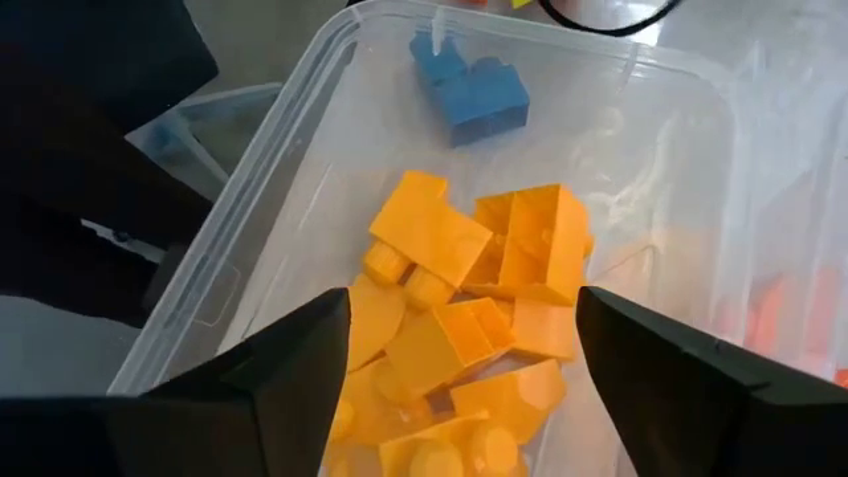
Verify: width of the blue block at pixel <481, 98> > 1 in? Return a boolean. true
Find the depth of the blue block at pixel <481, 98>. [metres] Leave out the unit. 0.318
